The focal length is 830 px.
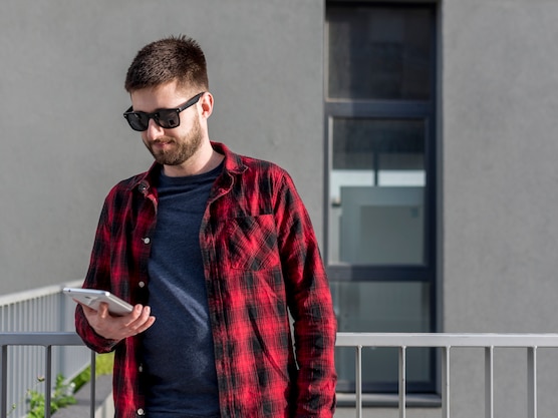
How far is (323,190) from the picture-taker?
279 inches

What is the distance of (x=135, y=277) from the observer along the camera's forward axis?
213cm

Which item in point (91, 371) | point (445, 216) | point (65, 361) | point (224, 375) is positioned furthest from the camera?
point (445, 216)

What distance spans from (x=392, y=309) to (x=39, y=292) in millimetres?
3223

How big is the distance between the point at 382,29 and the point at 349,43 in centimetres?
31

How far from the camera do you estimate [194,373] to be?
201 centimetres

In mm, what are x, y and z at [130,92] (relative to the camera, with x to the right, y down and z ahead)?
(-381, -300, 2119)

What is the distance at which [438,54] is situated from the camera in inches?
282

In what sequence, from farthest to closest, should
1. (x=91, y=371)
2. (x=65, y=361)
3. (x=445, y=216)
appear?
(x=445, y=216) > (x=65, y=361) > (x=91, y=371)

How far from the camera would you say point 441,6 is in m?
7.07

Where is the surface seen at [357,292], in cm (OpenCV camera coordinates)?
(69, 73, 722)

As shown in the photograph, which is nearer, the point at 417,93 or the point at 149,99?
the point at 149,99

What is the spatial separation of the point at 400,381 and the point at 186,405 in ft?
3.37

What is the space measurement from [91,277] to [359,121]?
17.2 feet

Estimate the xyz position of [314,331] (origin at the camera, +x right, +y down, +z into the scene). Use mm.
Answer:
(90, 309, 2088)

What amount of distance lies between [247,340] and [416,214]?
5.38 metres

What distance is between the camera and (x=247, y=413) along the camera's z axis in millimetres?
2024

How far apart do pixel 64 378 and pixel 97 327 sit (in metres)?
3.62

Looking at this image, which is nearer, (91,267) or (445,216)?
(91,267)

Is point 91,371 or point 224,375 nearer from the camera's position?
point 224,375

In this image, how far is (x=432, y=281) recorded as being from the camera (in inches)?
284

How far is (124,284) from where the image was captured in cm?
212

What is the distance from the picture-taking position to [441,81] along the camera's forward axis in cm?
706
